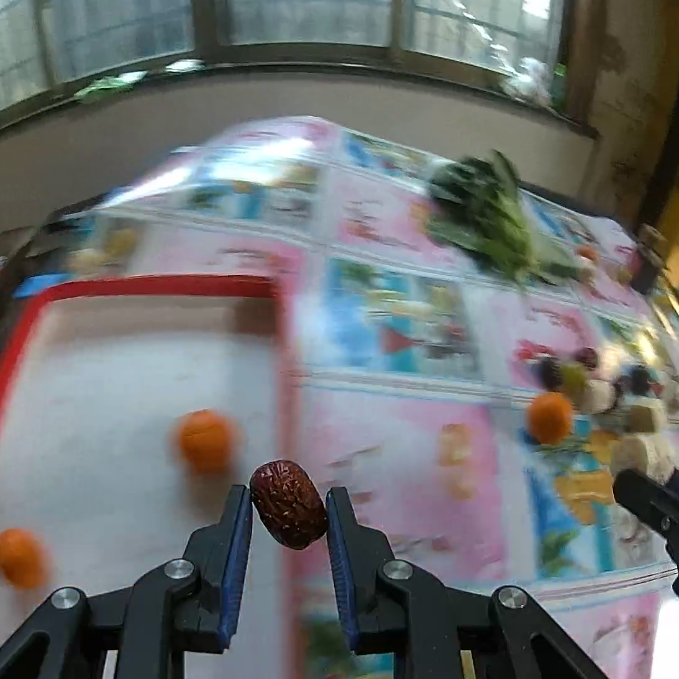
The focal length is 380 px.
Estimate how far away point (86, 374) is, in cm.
23.6
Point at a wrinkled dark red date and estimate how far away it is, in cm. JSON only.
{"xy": [287, 500], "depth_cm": 10.9}
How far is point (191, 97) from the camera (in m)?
0.89
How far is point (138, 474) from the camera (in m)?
0.20
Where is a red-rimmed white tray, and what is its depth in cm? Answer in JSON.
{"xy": [69, 458], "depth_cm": 20.4}
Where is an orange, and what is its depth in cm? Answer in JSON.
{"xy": [204, 438], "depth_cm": 18.5}
